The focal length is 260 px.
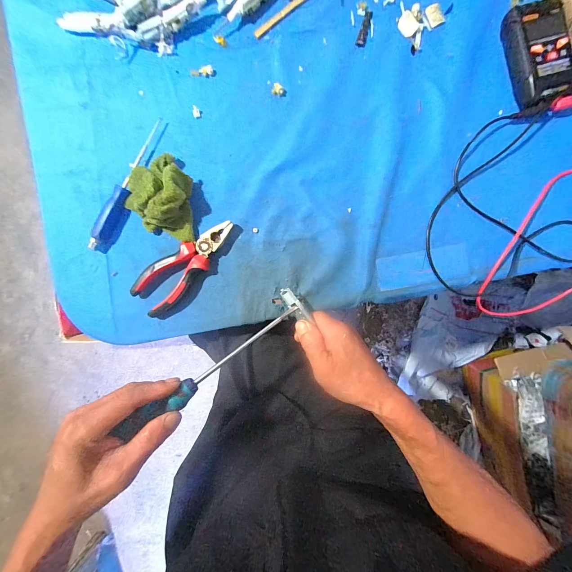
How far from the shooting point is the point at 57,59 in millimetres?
360

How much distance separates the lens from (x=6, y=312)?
3.384 feet

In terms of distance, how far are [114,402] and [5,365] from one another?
1.278 m

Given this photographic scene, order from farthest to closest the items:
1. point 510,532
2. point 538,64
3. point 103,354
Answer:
point 103,354 > point 538,64 > point 510,532

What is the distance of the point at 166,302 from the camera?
33.0cm

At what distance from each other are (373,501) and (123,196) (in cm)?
49.3

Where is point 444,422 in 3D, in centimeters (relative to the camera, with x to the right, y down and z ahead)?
(57.0, 49.0, 93.8)

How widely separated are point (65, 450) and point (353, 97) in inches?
18.99

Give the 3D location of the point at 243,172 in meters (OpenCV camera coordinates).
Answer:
(-0.057, -0.152, 0.347)

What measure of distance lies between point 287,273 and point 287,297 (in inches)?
1.47

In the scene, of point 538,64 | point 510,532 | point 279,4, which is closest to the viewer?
point 510,532

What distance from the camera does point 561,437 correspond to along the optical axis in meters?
0.600

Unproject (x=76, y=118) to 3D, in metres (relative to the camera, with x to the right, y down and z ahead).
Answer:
(-0.285, -0.228, 0.354)

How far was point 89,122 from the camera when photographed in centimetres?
35.5

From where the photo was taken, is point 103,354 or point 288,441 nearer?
point 288,441

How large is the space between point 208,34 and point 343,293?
38.5 cm

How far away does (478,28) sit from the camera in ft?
1.060

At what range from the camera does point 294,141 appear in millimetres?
340

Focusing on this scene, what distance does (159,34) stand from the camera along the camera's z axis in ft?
1.101

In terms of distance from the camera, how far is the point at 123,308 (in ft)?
1.164

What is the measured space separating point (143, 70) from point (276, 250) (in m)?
0.304

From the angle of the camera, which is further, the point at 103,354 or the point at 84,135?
the point at 103,354

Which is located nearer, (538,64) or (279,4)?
(538,64)
